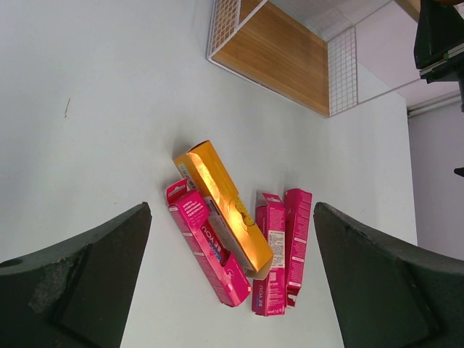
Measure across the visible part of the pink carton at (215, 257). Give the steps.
Real span ≈ 17.9 cm
Edges: (174, 184), (241, 303)
Span in the image = √((241 - 174)² + (303 - 184)²) = 137 px
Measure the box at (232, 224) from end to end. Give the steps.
Real span ≈ 20.2 cm
Edges: (190, 149), (263, 278)
Span in the image = √((263 - 190)² + (278 - 149)²) = 148 px
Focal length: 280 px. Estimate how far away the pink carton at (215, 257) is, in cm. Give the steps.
Depth = focal length × real span / span in the image = 280 × 17.9 / 137 = 36.6 cm
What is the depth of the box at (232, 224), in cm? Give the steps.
Depth = focal length × real span / span in the image = 280 × 20.2 / 148 = 38.2 cm
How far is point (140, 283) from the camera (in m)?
0.337
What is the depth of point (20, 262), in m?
0.076
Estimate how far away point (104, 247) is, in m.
0.098
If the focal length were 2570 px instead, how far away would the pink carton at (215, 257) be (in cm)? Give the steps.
Depth = focal length × real span / span in the image = 2570 × 17.9 / 137 = 335.8 cm
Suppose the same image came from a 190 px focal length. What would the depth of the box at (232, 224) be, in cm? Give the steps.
Depth = focal length × real span / span in the image = 190 × 20.2 / 148 = 25.9 cm
